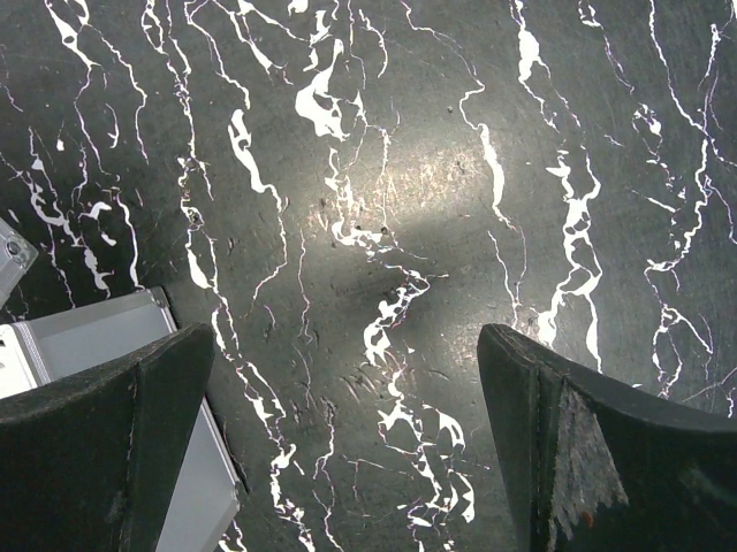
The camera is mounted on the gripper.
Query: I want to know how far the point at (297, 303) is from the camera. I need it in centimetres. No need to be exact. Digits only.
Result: 29
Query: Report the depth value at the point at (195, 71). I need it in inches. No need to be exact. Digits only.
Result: 11
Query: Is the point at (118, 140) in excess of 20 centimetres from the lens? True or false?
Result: true
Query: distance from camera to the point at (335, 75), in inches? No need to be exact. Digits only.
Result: 11
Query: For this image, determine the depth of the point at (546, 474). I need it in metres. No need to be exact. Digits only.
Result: 0.10
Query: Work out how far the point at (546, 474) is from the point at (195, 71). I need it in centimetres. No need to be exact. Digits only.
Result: 29
